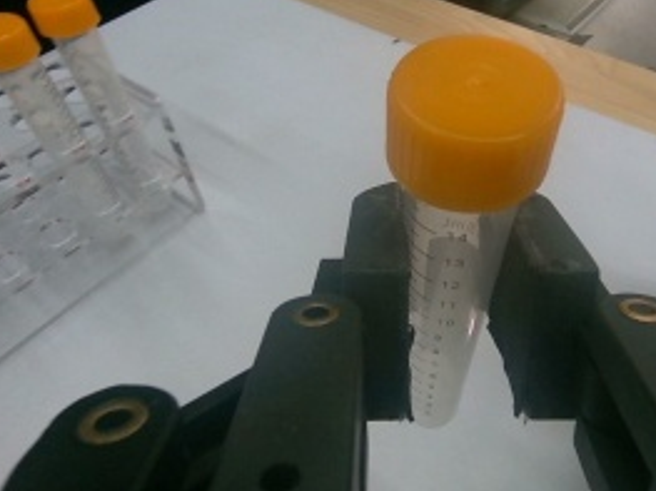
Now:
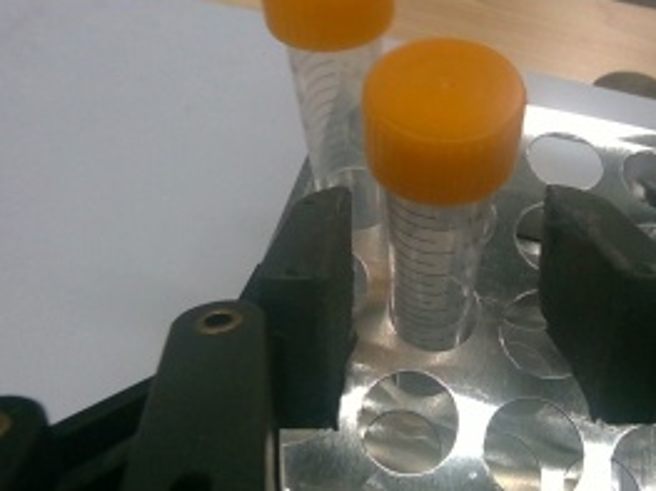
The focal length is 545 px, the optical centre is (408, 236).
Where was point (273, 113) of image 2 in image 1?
[605, 191]
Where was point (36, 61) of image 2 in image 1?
hidden
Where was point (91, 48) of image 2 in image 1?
hidden
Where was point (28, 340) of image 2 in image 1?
hidden
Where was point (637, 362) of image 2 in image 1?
on the gripper
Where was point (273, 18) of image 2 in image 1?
out of view
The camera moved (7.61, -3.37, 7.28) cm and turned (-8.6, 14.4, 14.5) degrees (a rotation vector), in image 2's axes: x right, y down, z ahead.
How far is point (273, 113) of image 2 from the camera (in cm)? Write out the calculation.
Same point in image 1: (605, 191)
Lens distortion: small
With the camera's turn undone = (605, 191) rotated by (8.6, -14.4, -14.5) degrees = (438, 82)
Disparity in x = 438 - 273 = 165 px
Pixels from centre = 438 - 408 = 30 px
Depth = (focal length × move right - pixels from centre × move ahead) / disparity = (545 × 7.61 - 30 × 7.28) / 165 = (4147.45 - 218.4) / 165 = 3929.05 / 165 = 23.8 cm
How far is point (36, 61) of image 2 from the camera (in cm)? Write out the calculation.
Same point in image 1: hidden, so can't triangulate
Depth by eye ≈ 24.7 cm
